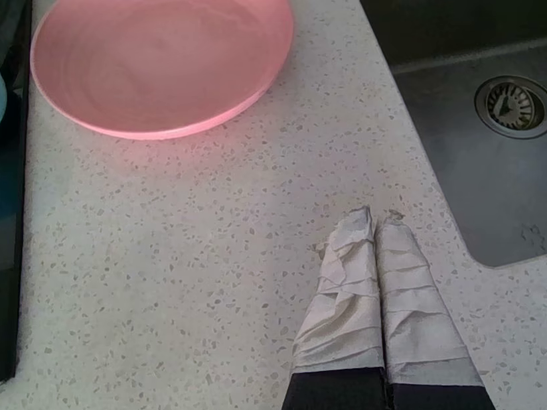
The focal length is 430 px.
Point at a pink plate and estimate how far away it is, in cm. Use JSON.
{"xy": [160, 60], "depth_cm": 36.3}
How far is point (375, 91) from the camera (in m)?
0.348
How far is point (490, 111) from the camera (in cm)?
62.3
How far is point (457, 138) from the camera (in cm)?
60.3
